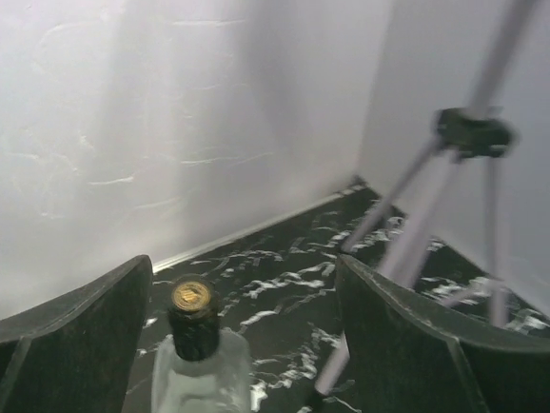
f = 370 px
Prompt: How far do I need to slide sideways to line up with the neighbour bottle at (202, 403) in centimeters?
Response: 2.5 to the left

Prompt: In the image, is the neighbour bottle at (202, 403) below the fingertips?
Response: yes

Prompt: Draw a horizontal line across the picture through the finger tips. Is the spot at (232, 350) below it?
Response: yes

